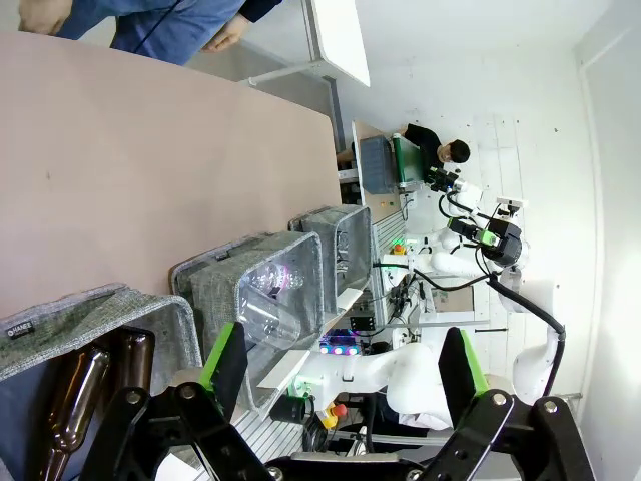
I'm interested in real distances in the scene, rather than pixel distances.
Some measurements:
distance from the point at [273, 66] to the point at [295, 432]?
The segment joining the point at [273, 66] and the point at [295, 432] has a length of 2.42 metres.
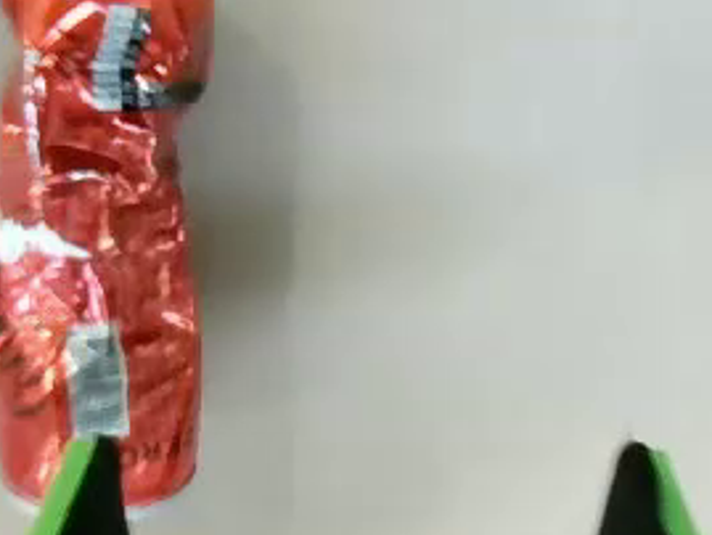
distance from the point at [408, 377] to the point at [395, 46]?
The segment joining the point at [408, 377] and the point at [395, 46] has a length of 0.09 metres.
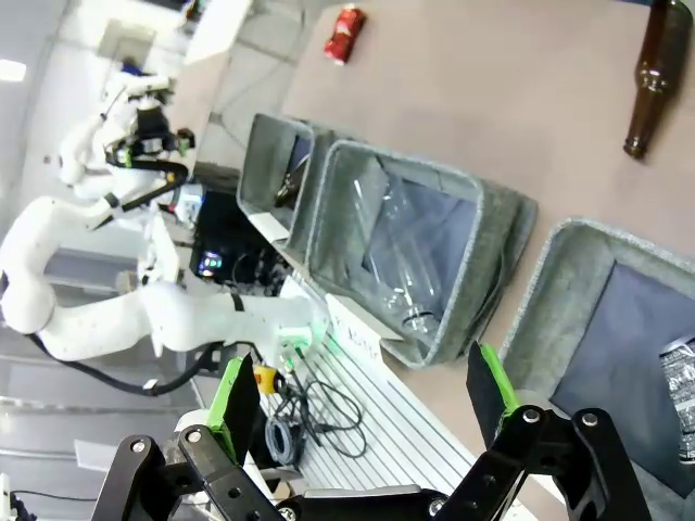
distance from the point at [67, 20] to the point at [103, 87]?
The segment joining the point at [67, 20] and the point at [103, 87] has a length of 1.11 metres.
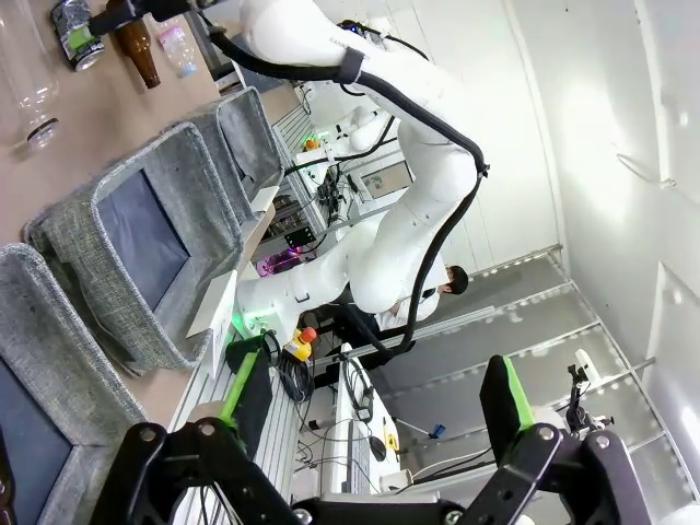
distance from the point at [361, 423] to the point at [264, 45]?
The segment joining the point at [361, 423] and the point at [264, 45] has a length of 1.09 metres.
